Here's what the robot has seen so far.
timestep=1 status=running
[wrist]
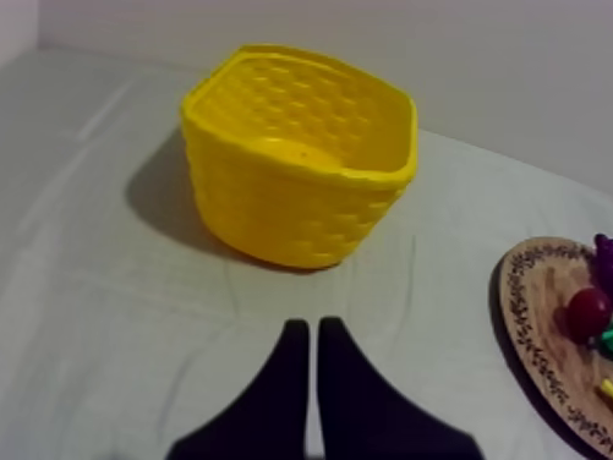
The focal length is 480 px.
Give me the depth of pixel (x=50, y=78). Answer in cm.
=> 56.7 cm
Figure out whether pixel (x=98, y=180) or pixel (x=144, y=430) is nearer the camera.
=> Pixel (x=144, y=430)
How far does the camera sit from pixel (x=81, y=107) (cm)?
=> 52.8 cm
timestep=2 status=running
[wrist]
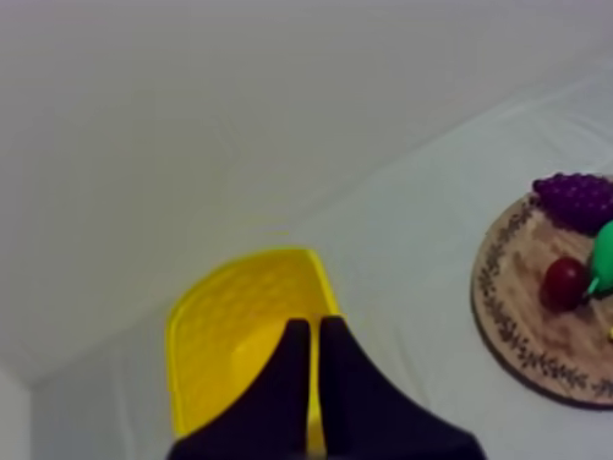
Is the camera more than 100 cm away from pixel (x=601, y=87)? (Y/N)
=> N
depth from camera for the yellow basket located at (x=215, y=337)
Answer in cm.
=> 57.9 cm
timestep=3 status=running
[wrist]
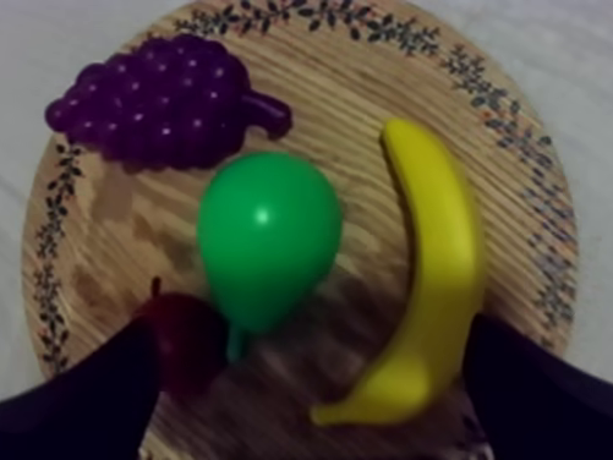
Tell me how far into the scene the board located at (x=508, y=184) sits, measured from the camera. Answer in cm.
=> 23.0 cm
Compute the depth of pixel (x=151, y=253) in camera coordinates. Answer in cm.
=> 26.6 cm
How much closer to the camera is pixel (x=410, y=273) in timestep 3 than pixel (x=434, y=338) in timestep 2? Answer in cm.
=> 27.7 cm
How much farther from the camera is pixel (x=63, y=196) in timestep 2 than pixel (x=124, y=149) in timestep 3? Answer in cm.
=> 35.4 cm
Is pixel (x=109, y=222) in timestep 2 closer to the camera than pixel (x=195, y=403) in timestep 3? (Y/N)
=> N
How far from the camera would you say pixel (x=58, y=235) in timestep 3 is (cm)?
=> 26.9 cm
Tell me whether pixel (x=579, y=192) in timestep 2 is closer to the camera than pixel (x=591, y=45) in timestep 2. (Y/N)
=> Y
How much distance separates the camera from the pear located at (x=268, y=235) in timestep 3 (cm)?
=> 19.3 cm
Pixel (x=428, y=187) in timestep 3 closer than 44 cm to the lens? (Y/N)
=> Y
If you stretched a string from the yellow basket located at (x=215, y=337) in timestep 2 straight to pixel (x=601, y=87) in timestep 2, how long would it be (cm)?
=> 76.1 cm
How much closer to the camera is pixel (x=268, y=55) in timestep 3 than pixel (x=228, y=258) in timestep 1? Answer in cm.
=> 14.0 cm
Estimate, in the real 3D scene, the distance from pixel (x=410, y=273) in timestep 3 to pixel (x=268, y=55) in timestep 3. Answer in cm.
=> 14.7 cm
